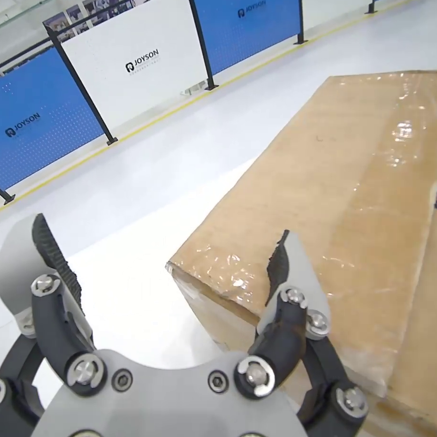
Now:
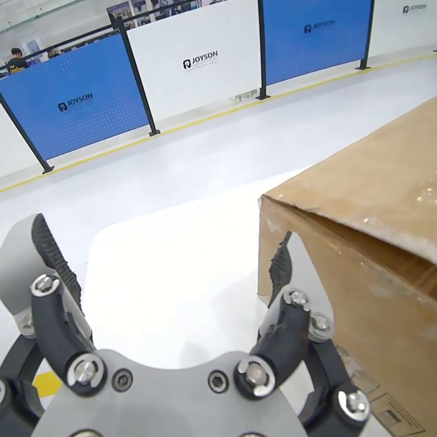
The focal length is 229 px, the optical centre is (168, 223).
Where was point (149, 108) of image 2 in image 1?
[101, 117]
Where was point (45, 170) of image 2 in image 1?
[6, 200]
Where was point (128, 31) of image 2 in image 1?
[65, 42]
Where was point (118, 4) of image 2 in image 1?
[54, 16]
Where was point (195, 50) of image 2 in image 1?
[135, 52]
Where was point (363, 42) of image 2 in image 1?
[297, 16]
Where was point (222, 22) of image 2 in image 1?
[157, 20]
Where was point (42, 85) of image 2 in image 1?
out of view
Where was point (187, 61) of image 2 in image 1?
[129, 64]
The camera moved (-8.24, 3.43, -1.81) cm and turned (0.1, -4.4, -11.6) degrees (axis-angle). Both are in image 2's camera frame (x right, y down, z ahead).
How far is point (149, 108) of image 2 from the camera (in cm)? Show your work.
Match in image 1: (101, 117)
Lens distortion: small
With the camera's turn undone = (101, 117) rotated by (-0.1, 4.4, 11.6) degrees = (142, 110)
Disparity in x = 142 - 149 = -7 px, too small to triangulate
Depth by eye ~ 265.9 cm
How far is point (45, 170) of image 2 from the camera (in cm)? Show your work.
Match in image 1: (6, 200)
Lens distortion: too large to triangulate
Depth by eye ~ 278.1 cm
